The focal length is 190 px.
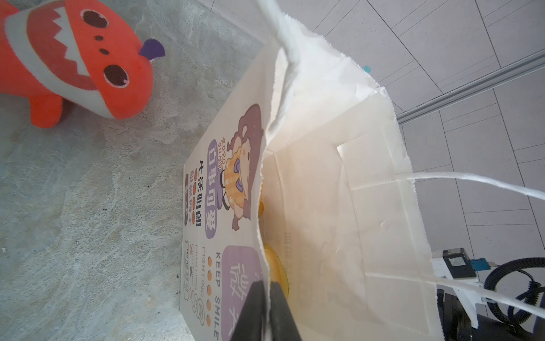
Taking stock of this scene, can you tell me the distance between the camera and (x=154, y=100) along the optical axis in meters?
0.314

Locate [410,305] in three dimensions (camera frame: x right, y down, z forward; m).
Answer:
(0.119, 0.100, 0.157)

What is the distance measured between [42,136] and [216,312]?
0.291 m

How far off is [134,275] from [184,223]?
0.283ft

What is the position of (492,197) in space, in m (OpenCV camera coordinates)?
(0.701, 0.061, 0.589)

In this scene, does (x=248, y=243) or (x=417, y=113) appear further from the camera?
(x=417, y=113)

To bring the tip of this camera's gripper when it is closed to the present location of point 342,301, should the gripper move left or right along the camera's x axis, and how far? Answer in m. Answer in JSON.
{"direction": "right", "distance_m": 0.082}

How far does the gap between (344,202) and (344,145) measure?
0.205 ft

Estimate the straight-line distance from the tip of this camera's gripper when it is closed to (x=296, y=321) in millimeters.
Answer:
179

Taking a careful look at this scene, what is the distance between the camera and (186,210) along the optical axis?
0.918 ft

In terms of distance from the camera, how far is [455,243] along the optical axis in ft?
2.113

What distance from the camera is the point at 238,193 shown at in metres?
0.121

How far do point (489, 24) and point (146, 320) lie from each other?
0.919 meters

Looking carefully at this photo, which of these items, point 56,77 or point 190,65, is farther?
point 190,65

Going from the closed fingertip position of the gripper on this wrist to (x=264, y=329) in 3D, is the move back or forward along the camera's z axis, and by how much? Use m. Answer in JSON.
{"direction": "back", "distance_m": 0.023}

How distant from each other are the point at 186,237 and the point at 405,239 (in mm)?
261

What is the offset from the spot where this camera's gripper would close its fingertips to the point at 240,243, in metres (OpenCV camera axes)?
(-0.015, -0.013, 0.020)

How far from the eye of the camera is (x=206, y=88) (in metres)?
0.372

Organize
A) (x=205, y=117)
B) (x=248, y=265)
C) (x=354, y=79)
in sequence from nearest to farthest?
(x=248, y=265) < (x=354, y=79) < (x=205, y=117)

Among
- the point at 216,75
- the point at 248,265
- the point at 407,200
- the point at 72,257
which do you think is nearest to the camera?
the point at 248,265

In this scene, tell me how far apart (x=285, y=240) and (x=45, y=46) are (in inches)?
13.26

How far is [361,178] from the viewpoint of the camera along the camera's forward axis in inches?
8.26

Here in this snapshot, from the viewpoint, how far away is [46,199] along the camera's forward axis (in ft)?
0.735

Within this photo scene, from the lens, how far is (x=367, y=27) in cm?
50.8

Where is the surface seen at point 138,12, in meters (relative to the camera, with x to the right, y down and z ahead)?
(-0.220, -0.263, 0.328)

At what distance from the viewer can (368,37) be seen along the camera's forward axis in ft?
1.748

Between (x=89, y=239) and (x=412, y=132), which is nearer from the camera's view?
(x=89, y=239)
